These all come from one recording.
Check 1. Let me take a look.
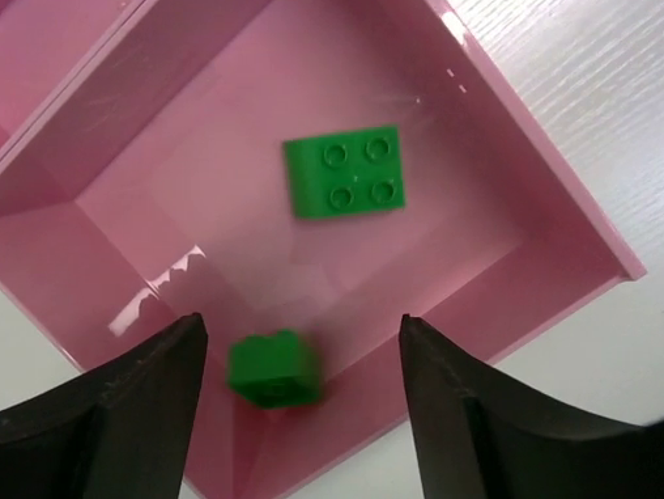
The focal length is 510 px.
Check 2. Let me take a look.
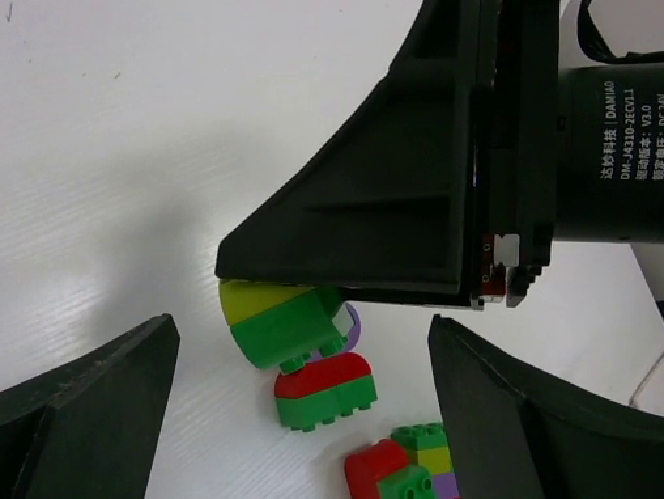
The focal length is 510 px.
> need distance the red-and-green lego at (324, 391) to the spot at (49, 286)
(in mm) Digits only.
181
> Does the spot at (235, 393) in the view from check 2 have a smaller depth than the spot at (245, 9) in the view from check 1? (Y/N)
N
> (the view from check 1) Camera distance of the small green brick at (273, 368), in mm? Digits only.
211
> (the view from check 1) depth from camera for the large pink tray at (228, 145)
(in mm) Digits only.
219
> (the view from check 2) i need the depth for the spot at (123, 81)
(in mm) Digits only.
341
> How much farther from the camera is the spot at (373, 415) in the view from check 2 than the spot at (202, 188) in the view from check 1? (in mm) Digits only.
165
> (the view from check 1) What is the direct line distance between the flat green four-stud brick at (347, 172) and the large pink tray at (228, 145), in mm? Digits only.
56
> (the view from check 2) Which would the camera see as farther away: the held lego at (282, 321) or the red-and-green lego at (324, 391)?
red-and-green lego
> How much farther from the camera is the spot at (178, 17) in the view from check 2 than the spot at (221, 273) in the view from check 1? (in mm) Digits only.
139
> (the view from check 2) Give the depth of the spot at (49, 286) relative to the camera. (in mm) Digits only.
292
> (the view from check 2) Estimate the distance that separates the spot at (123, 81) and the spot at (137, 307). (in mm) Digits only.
151
